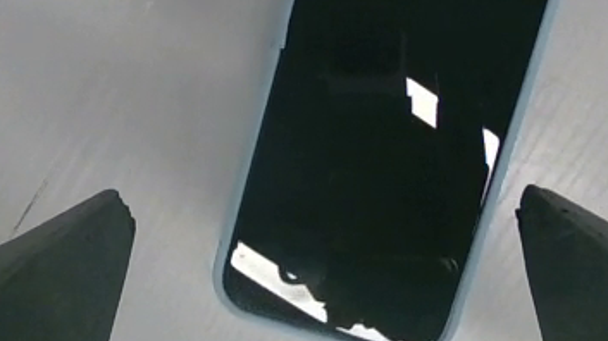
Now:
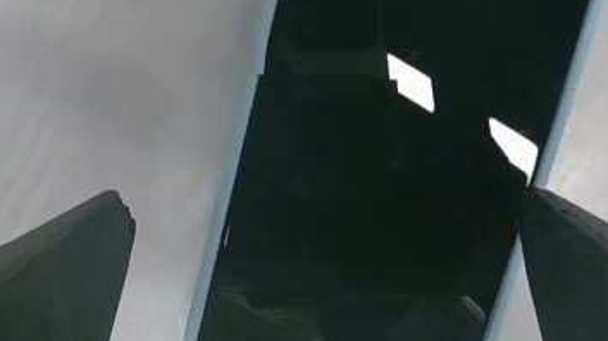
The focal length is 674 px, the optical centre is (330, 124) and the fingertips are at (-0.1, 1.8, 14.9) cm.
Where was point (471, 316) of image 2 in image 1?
[448, 271]
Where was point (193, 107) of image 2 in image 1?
[224, 86]
